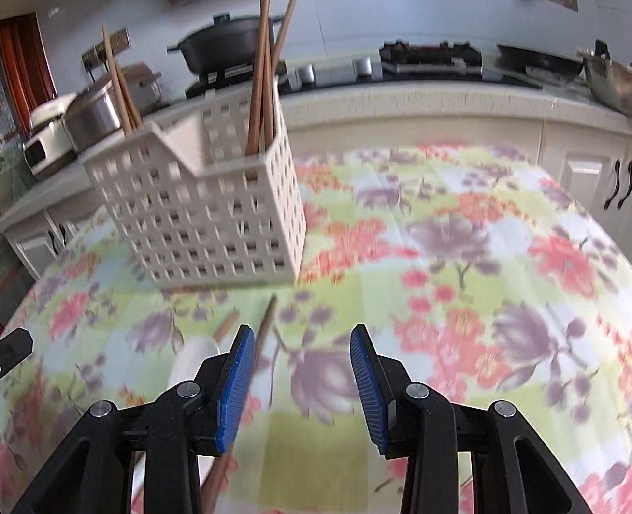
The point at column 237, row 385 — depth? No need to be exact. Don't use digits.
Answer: Nine centimetres
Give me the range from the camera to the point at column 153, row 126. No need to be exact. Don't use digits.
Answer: Fifteen centimetres
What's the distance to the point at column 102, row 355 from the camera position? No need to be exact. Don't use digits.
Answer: Twenty-one centimetres
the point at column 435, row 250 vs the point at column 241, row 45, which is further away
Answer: The point at column 241, row 45
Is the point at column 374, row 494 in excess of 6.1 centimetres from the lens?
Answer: Yes
